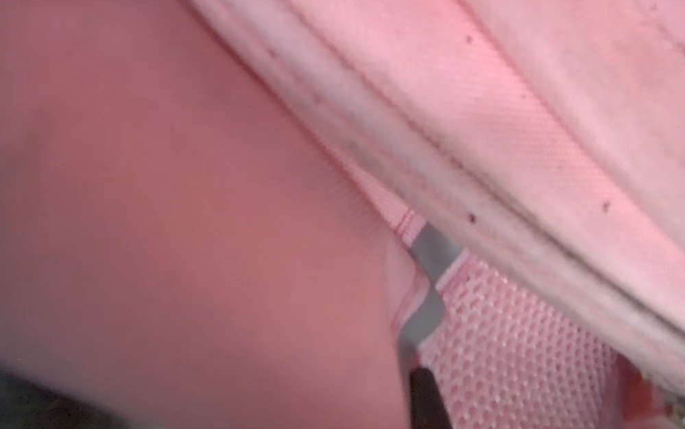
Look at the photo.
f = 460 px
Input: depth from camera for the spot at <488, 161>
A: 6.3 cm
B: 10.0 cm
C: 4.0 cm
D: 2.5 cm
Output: A
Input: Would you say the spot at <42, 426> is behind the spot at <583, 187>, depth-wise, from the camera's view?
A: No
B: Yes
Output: B
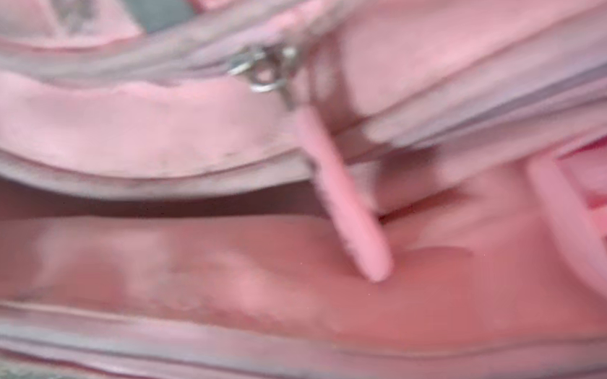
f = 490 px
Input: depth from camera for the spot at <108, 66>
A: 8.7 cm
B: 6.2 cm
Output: A
